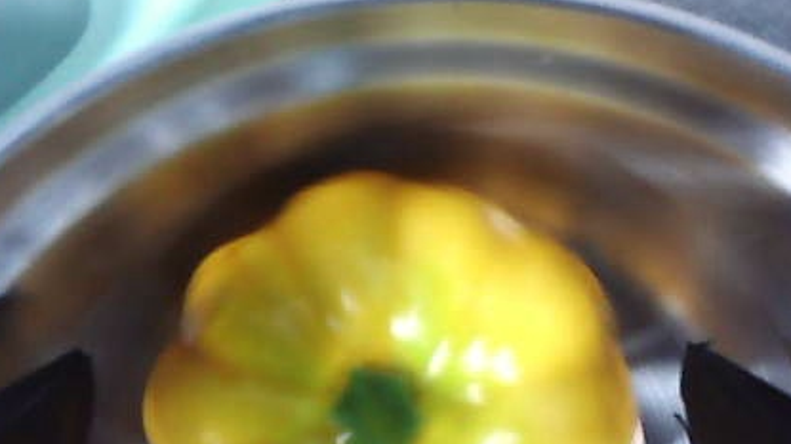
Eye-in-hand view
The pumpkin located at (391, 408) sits 6 mm from the gripper's fingertips.
